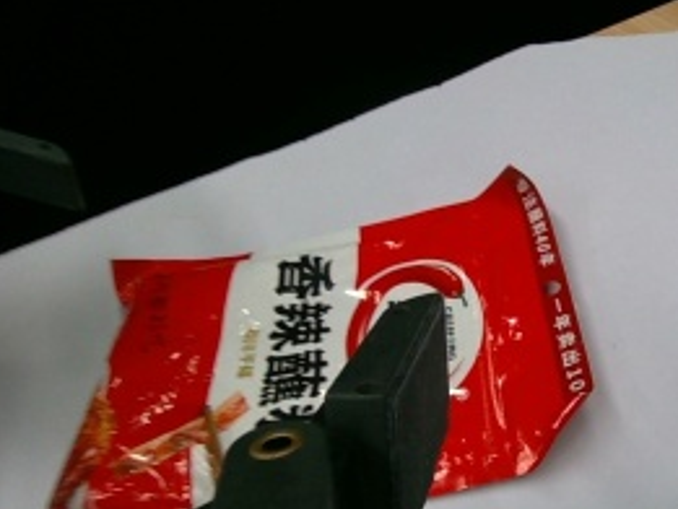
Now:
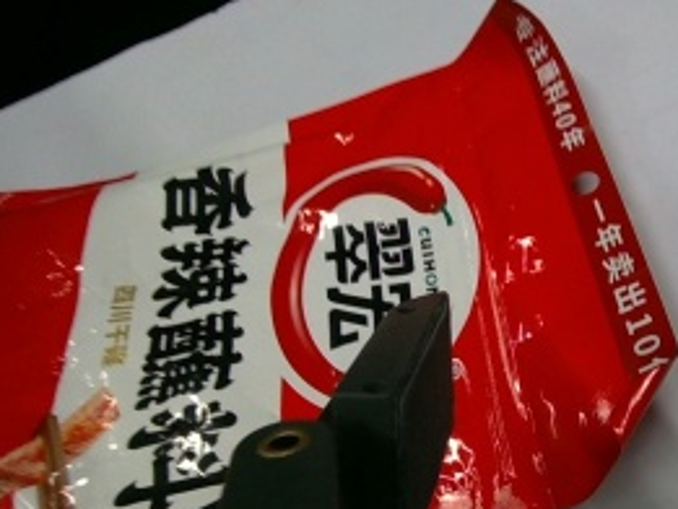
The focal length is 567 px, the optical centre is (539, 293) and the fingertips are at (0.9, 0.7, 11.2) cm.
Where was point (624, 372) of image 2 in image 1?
[562, 399]
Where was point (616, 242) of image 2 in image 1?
[566, 325]
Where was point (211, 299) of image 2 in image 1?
[307, 341]
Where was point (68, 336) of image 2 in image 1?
[215, 357]
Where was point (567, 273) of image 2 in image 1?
[535, 342]
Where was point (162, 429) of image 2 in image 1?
[276, 419]
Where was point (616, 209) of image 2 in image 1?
[568, 304]
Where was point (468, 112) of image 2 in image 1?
[482, 235]
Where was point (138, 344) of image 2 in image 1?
[260, 366]
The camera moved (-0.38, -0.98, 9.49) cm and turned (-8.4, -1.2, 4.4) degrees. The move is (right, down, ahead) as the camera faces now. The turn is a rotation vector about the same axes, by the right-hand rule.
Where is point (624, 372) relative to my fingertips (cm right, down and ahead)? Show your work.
In image 1: (562, 399)
Lens distortion: small
Without the rotation = (562, 399) rotated by (8.4, 1.2, -4.4) degrees = (578, 312)
Shift in y = 312 − 372 = -60 px
Pixels from centre = 312 − 293 = 19 px
Depth = (focal length × move down − pixels from centre × move ahead) / shift = (567 × (-0.98) − 19 × 9.49) / (-60) = (-555.66 − 180.31) / (-60) = -735.97 / (-60) = 12.3 cm
Right of the camera = (x − centre x) × depth / focal length = (624 − 539) × 12.3 / 567 = 1.8 cm
Down from the camera = (y − centre y) × depth / focal length = (372 − 293) × 12.3 / 567 = 1.7 cm
From the fingertips = (right, down, depth) − fingertips = (1.8, 1.7, 12.3) − (0.9, 0.7, 11.2) = (0.9, 1.0, 1.1) cm
If I closed now, would that point be between the fingertips? maybe
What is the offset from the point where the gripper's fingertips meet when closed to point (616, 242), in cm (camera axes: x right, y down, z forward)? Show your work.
In image 1: (566, 325)
Lens distortion: small
Without the rotation = (566, 325) rotated by (8.4, 1.2, -4.4) degrees = (577, 239)
Shift in x = 577 − 616 = -39 px
Pixels from centre = 577 − 539 = 38 px
Depth = (focal length × move right − pixels from centre × move ahead) / shift = (567 × (-0.38) − 38 × 9.49) / (-39) = (-215.46 − 360.62) / (-39) = -576.08 / (-39) = 14.8 cm
Right of the camera = (x − centre x) × depth / focal length = (616 − 539) × 14.8 / 567 = 2.0 cm
Down from the camera = (y − centre y) × depth / focal length = (242 − 293) × 14.8 / 567 = -1.3 cm
From the fingertips = (right, down, depth) − fingertips = (2.0, -1.3, 14.8) − (0.9, 0.7, 11.2) = (1.1, -2.0, 3.6) cm
If I closed now, would that point be between the fingertips? no
